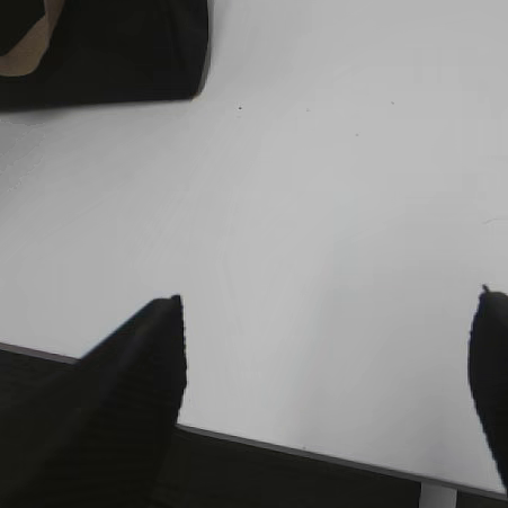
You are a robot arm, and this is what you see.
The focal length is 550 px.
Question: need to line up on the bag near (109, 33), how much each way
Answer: It needs 15.2 centimeters left and 3.3 centimeters up.

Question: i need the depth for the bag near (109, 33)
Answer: 40.0 centimeters or so.

